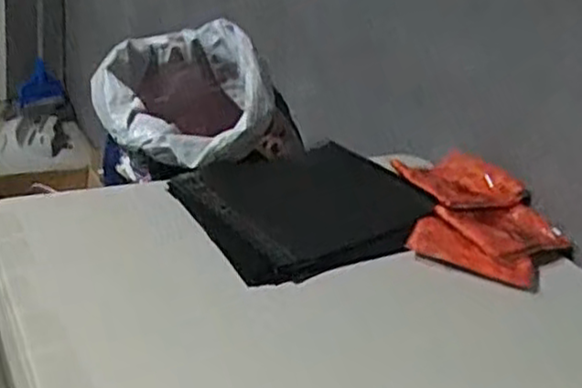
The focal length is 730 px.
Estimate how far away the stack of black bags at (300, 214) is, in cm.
84.1
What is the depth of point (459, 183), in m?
0.87
